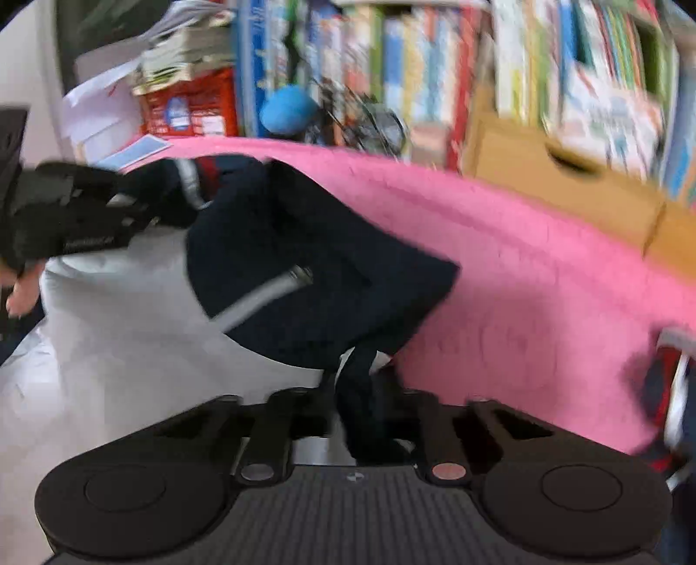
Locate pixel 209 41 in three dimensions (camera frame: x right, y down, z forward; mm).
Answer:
(-225, -401, 348)

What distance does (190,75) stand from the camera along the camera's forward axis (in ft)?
1.100

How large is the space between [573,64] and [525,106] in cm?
9.3

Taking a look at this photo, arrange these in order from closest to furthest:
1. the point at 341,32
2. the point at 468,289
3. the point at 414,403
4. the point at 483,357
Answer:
the point at 414,403, the point at 483,357, the point at 468,289, the point at 341,32

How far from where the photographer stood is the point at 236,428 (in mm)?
75

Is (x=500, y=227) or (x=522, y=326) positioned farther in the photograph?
(x=500, y=227)

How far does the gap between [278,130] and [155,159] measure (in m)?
0.247

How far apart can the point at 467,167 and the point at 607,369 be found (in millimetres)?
272

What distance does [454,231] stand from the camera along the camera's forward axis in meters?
0.285

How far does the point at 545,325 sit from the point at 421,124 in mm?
297

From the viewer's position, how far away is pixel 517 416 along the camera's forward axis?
0.074 m

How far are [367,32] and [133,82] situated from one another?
50.8 cm

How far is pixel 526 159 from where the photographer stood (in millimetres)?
300

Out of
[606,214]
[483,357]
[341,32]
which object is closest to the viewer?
[483,357]

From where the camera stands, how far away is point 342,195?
0.326 m

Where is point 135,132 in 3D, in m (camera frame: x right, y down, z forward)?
(-0.510, -0.390, 0.557)

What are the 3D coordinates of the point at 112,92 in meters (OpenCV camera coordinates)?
(-0.533, -0.459, 0.455)

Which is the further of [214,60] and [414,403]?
[214,60]

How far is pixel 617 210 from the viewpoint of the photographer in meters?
0.265

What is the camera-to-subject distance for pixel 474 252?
0.264 metres

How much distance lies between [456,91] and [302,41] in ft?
0.744

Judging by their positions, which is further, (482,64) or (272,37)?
(272,37)

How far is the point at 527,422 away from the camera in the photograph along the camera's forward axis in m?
0.072
